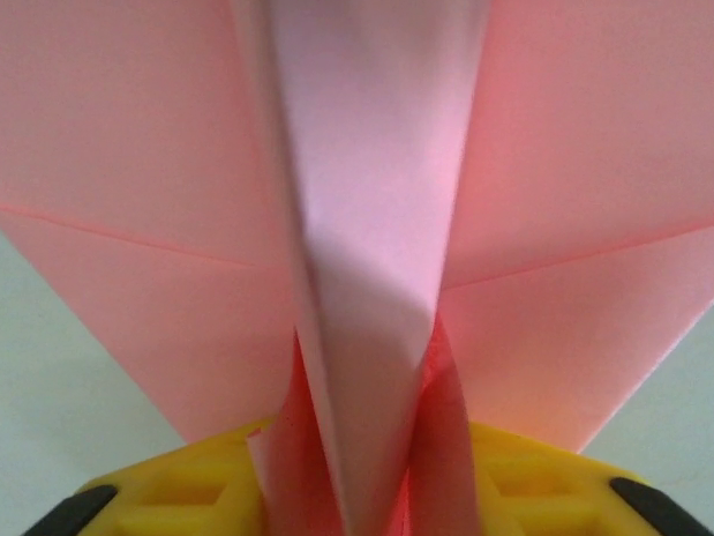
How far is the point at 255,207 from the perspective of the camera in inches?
3.05

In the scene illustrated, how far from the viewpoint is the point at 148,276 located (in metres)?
0.083

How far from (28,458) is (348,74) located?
10.7cm

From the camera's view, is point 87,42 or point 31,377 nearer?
point 87,42

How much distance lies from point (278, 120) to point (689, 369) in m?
0.085

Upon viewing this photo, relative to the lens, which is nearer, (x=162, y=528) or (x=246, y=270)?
(x=162, y=528)

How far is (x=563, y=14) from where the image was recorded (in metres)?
0.066

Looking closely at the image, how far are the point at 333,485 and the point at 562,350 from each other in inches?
1.86

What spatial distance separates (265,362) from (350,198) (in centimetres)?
3.8

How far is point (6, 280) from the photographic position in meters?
0.088

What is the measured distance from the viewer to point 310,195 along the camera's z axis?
0.224 feet

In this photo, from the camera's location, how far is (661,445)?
0.088m

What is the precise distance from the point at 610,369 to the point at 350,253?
0.053m

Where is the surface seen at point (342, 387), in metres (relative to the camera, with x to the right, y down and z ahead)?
(-0.002, 0.020, 0.075)

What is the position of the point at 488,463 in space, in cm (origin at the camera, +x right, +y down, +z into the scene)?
(2.0, 3.0, 6.9)

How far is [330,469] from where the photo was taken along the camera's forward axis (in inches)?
3.09

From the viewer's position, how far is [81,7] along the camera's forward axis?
0.070 metres

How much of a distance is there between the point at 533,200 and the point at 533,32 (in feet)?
0.082

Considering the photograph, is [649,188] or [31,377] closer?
[649,188]

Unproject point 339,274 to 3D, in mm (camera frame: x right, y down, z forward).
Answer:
(-3, 1, 71)

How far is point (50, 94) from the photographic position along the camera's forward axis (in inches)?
2.91
